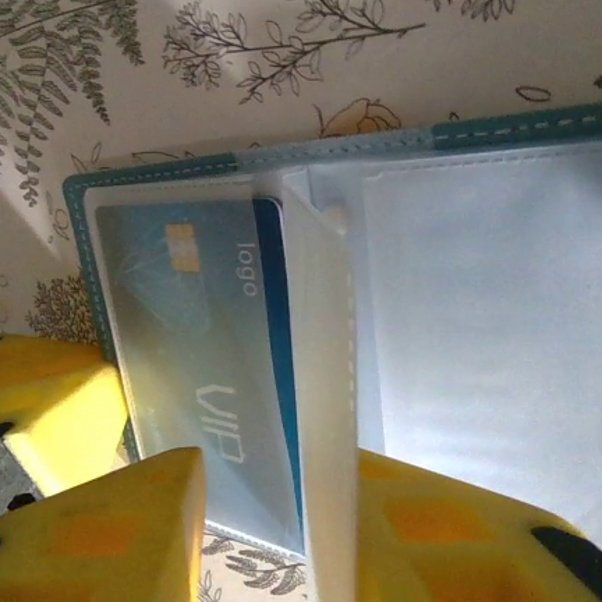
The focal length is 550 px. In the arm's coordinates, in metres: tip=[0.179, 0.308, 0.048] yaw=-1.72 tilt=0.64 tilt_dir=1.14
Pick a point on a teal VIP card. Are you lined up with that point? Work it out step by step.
Teal VIP card: pixel (198, 312)
Where the gripper would land if lowered vertically: (324, 418)
Offset right in the picture ≈ -0.033 m
Offset up in the picture ≈ 0.015 m
Picture right, in the arm's axes = (cos(yaw), sin(yaw)) = (cos(-1.72), sin(-1.72)) = (-0.149, -0.989)
Picture up, in the arm's axes = (-sin(yaw), cos(yaw)) = (0.989, -0.149)
Move = offset right × picture right + offset up × picture up = -0.033 × (-0.149, -0.989) + 0.015 × (0.989, -0.149) = (0.020, 0.030) m
Goal = tip + move = (0.179, 0.308) + (0.020, 0.030) = (0.199, 0.338) m
Length of the move = √(0.020² + 0.030²) = 0.036 m
Lined up (within 0.02 m)? 0.036 ≥ 0.02, so no
